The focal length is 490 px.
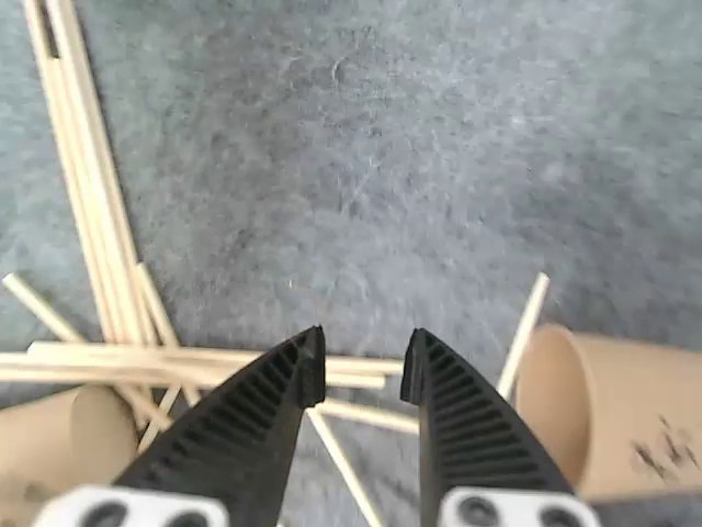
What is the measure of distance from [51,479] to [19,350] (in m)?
0.095

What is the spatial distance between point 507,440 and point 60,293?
0.819 feet

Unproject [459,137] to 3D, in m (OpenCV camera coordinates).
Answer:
(0.048, -0.063, 0.246)

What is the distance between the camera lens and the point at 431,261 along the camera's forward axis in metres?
0.247

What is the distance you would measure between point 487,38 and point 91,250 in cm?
22.6

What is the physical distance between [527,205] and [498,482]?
185mm

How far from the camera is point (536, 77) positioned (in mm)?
243

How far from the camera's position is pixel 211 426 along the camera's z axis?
93 mm

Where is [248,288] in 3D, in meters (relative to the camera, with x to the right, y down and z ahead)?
(-0.058, 0.012, 0.253)

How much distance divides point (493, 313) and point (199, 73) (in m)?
0.191

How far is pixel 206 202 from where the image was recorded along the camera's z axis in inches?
9.99

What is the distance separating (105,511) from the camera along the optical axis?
0.071m

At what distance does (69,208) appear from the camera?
0.845 ft

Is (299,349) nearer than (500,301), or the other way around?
(299,349)

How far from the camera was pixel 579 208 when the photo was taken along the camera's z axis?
0.797 ft

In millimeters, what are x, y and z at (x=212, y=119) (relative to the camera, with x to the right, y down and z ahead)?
(-76, -74, 252)

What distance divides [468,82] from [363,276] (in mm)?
109

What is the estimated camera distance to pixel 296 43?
0.249 m

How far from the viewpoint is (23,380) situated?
0.835ft

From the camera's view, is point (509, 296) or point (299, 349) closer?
point (299, 349)
